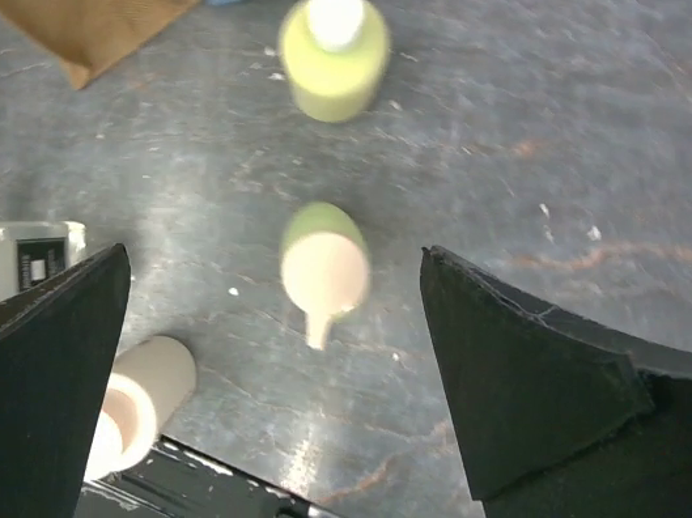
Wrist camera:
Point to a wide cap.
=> (323, 263)
